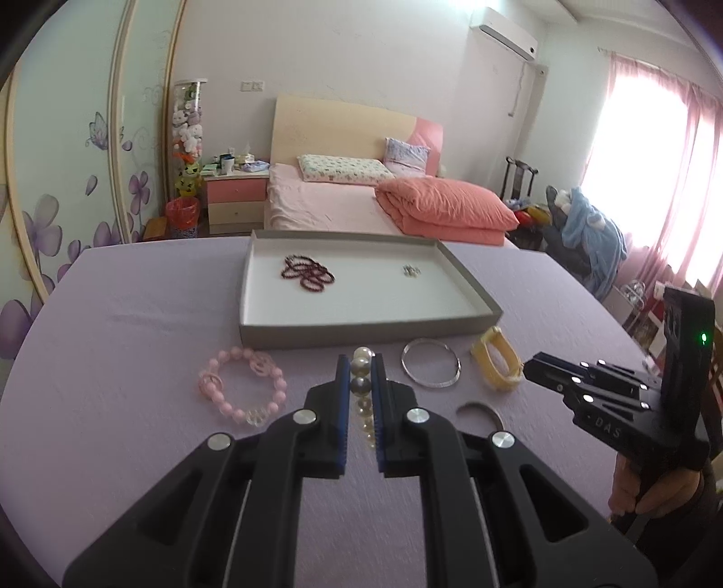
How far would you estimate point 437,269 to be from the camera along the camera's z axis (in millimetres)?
467

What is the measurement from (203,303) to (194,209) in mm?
1740

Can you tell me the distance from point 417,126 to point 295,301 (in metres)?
2.364

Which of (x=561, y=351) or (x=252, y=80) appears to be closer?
(x=561, y=351)

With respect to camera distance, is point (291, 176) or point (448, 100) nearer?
point (291, 176)

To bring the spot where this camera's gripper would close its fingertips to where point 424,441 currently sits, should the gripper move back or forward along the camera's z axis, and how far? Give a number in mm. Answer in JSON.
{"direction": "back", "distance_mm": 67}

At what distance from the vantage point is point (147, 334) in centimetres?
24.2

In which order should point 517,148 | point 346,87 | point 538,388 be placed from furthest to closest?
point 517,148
point 346,87
point 538,388

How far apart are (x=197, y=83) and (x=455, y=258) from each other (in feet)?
6.767

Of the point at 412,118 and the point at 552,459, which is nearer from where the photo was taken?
the point at 552,459

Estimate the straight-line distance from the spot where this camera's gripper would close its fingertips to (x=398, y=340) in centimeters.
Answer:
18.8

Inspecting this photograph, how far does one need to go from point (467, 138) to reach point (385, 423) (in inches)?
117.69

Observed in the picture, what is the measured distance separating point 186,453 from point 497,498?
8.83 inches

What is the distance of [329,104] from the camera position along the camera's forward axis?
1773 millimetres

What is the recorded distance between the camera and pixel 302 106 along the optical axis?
1.723m

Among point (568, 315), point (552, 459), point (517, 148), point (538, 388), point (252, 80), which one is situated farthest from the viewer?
point (517, 148)

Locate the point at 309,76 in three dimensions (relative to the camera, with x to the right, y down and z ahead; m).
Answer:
(-0.392, -1.681, 1.615)

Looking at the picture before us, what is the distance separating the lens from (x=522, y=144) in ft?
8.045

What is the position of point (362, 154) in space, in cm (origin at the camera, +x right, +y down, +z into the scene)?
(1.9, -116.4, 209.8)

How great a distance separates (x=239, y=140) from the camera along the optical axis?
1.764 metres

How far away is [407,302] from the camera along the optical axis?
378 mm

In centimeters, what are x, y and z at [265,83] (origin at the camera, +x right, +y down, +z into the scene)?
(-71.4, -159.4, 154.8)

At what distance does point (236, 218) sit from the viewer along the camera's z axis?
71.95 inches

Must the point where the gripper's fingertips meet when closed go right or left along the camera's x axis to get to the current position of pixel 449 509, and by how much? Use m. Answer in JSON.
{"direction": "right", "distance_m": 0.017}

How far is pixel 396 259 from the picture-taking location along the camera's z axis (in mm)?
464

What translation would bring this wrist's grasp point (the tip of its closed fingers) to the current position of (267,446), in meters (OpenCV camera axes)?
(-0.022, 0.002, -0.073)

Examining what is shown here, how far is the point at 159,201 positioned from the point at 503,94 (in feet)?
11.166
